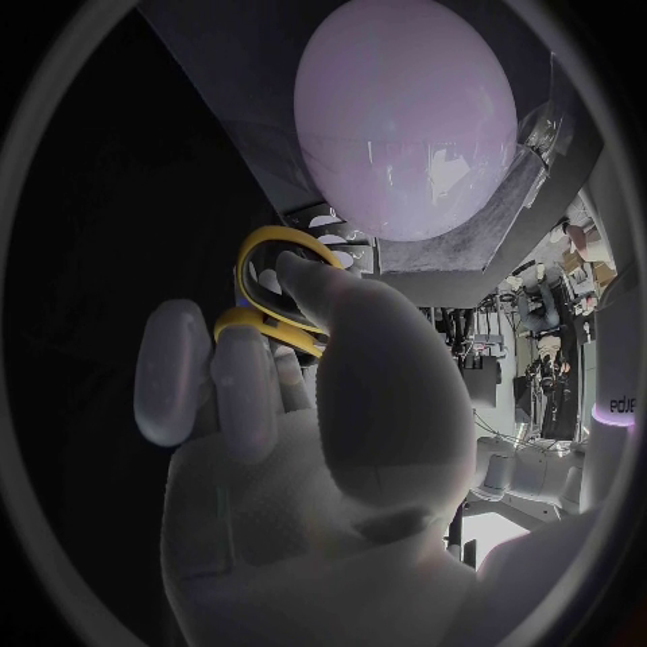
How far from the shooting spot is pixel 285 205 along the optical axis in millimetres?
310

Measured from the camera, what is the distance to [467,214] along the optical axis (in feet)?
0.32

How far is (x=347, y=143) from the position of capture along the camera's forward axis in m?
0.08

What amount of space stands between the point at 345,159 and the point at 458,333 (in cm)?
89.3

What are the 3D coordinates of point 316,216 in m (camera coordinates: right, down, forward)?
(-0.006, -0.161, 0.321)

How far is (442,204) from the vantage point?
0.290ft

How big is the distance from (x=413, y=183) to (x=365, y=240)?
29.5 cm

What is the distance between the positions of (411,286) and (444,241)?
191 millimetres

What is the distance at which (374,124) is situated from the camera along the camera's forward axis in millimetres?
66

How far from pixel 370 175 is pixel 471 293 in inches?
23.05

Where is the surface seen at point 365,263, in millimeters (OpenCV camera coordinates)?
(118, -120, 439)

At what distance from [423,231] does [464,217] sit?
0.03 metres

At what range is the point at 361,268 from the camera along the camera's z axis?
0.47 m

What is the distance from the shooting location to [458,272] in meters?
0.39

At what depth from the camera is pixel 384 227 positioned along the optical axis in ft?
0.38

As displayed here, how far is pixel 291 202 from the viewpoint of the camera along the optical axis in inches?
11.93

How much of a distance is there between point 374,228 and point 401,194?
34 millimetres

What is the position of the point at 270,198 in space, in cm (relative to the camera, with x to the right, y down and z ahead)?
(-9.0, -18.2, 29.6)
